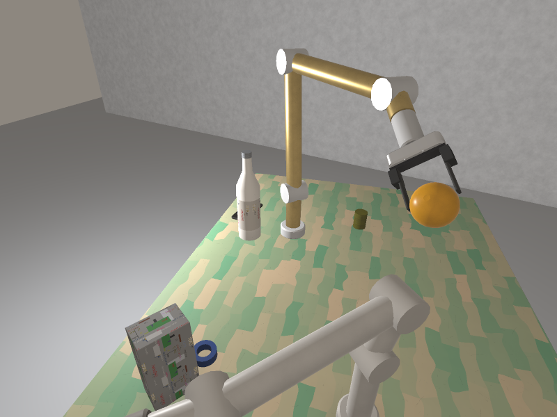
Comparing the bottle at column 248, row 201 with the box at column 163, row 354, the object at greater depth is the bottle.
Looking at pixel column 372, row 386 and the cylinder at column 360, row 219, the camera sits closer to pixel column 372, row 386.
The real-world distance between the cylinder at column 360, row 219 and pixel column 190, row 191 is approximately 197.6 cm.
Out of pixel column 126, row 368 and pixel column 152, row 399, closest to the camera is pixel column 152, row 399.
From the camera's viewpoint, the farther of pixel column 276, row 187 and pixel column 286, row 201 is pixel column 276, row 187.
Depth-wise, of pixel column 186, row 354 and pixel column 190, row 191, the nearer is pixel column 186, row 354.
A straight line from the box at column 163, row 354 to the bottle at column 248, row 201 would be 54.9 cm long.
